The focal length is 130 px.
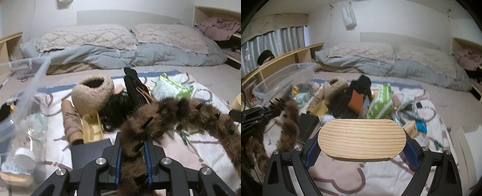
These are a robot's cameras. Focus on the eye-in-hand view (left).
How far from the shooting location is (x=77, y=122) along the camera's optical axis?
34.9cm

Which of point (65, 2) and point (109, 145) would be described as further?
point (65, 2)

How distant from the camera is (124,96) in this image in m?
0.38

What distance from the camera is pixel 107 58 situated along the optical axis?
78.3 cm

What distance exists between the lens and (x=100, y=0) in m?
0.95

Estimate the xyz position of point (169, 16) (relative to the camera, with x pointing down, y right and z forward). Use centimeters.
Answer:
(-93.5, 52.8, 119.8)

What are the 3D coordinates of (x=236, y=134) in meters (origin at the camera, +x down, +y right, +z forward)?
(0.037, 0.121, 0.093)

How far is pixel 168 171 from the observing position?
0.216 ft

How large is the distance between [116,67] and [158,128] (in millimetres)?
726

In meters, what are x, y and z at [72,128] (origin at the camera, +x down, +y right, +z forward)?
(0.078, -0.127, 0.321)

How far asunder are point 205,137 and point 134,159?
34.1 centimetres

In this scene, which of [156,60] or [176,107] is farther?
[156,60]

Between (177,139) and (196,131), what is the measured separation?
78 millimetres

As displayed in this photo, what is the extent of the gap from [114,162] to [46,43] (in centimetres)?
86.7

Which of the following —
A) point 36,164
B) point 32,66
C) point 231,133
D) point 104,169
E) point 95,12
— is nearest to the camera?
point 104,169

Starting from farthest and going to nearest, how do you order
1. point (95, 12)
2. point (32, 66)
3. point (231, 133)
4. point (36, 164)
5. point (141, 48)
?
point (95, 12)
point (141, 48)
point (32, 66)
point (36, 164)
point (231, 133)

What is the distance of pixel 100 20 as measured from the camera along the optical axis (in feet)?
3.49

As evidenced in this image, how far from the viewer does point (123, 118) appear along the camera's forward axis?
0.35 m

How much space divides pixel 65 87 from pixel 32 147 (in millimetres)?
387

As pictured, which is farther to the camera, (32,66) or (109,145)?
(32,66)

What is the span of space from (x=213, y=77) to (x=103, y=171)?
0.94 metres

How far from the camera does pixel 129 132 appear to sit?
10.5cm

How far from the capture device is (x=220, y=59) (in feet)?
3.09
